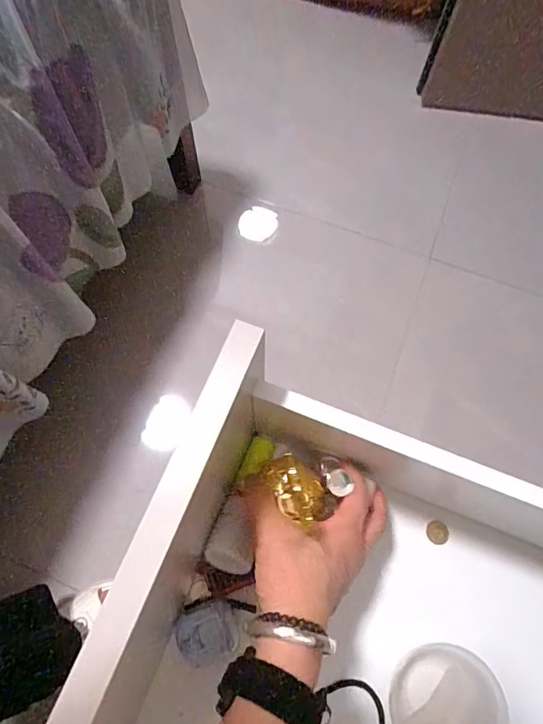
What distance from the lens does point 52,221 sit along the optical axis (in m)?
0.579

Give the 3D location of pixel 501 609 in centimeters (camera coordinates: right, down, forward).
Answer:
(20.2, 21.8, 39.2)

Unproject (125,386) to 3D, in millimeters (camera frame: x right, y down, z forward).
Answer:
(-249, 43, 763)

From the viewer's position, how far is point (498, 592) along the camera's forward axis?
0.396m

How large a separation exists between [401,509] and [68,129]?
54.5 centimetres

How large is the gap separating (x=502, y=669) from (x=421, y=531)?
124 mm

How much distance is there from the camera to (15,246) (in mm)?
506

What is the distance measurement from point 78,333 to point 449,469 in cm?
56.0

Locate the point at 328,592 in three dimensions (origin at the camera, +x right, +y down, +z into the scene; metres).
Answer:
(0.037, 0.149, 0.288)

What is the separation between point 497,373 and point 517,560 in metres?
0.633

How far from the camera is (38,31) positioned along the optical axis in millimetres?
471

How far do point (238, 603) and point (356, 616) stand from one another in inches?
4.07

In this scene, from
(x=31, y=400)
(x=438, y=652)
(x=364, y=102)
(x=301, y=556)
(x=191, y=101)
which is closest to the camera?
(x=301, y=556)

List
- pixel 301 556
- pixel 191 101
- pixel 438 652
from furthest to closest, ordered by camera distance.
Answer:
pixel 191 101, pixel 438 652, pixel 301 556

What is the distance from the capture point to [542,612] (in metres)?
0.389

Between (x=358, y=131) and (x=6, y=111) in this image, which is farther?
(x=358, y=131)

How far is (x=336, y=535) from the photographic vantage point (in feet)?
0.984

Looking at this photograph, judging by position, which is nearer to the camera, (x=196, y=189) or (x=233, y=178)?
(x=196, y=189)

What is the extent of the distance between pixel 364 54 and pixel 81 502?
4.292 feet

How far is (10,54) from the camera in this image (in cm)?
44.1

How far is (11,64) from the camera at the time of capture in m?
0.445

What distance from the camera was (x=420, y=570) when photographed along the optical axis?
39.9 centimetres

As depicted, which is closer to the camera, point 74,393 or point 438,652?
point 438,652
